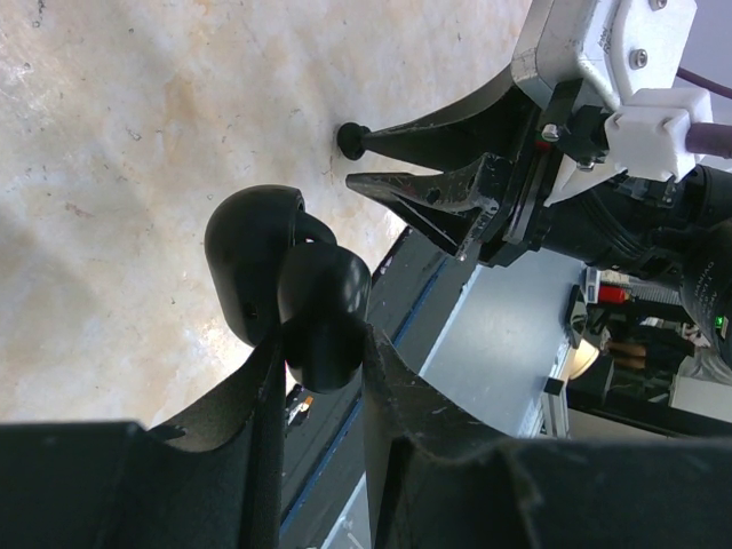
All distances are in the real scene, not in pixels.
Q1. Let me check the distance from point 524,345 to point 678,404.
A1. Looks like 425.8 cm.

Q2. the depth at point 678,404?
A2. Depth: 416.1 cm.

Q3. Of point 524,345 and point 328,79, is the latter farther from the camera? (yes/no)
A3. no

